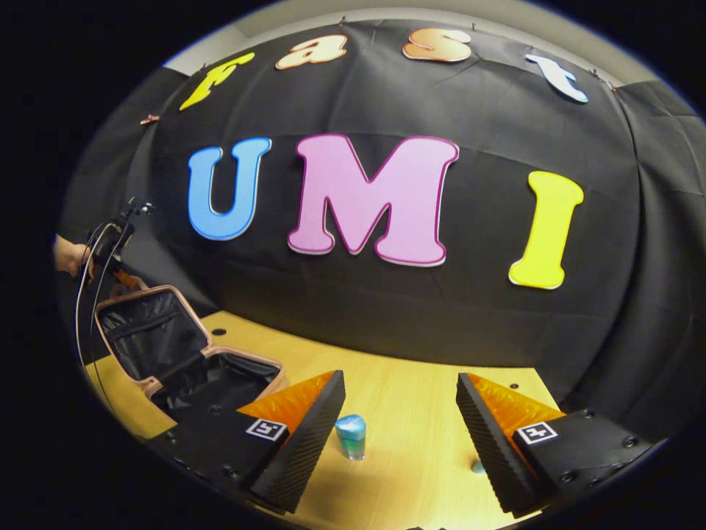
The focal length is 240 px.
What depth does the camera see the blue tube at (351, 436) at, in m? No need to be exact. 0.23
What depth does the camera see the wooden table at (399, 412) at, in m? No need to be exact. 0.40
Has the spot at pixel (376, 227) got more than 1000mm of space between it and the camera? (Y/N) N
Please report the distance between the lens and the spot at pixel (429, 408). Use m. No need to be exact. 0.41
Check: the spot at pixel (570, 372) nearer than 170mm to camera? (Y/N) N
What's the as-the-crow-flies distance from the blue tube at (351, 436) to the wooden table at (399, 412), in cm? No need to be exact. 22
